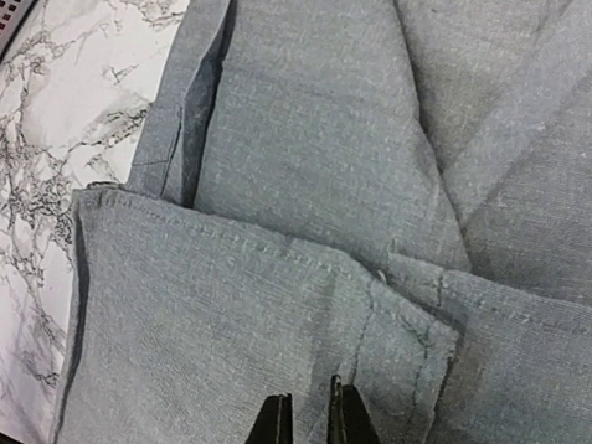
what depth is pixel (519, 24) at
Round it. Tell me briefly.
The depth of pixel (519, 24) is 4in.
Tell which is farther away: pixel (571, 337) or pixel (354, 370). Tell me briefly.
Of pixel (571, 337) and pixel (354, 370), the camera is farther from pixel (354, 370).
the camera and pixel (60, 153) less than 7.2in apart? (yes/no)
No.
